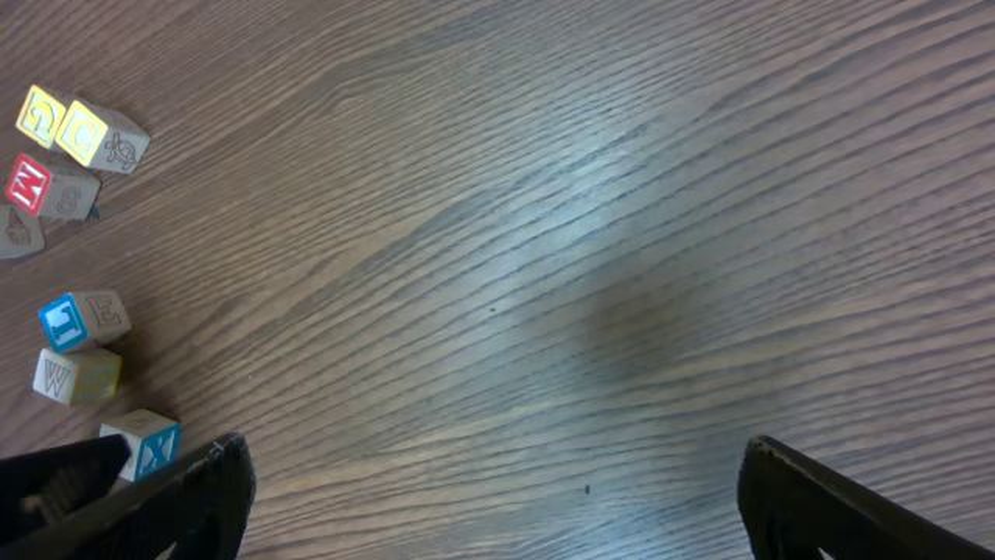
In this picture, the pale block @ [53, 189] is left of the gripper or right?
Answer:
Left, as far as I can tell.
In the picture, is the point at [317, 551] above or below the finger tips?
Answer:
The point at [317, 551] appears below the finger tips in the picture.
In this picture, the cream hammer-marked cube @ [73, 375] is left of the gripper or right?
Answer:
Left, as far as I can tell.
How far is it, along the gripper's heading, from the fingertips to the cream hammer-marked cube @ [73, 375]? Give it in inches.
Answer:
7.2 in in the pointing direction.
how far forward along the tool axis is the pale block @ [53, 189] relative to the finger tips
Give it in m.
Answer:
0.230 m from the fingertips.
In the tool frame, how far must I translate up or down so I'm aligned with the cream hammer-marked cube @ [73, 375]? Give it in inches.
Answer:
It's 4.4 in down in the gripper's frame.
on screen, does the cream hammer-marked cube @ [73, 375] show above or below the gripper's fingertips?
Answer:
In the camera image, the cream hammer-marked cube @ [73, 375] is above the gripper's fingertips.
